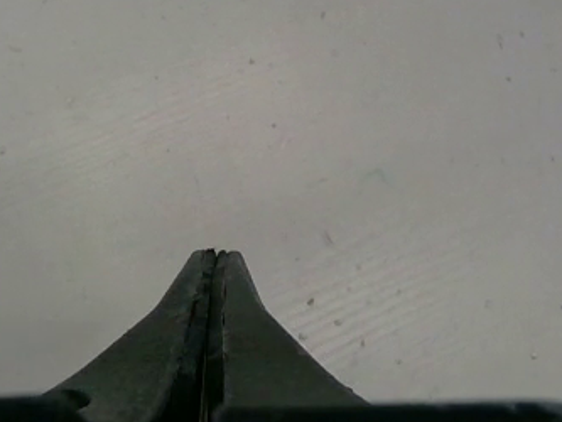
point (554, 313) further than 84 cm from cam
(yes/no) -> No.
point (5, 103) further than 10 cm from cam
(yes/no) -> Yes.
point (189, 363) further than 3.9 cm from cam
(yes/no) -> Yes.
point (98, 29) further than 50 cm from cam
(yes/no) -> No.
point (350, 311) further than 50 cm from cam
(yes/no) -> No.
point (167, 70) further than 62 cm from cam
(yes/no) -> No.
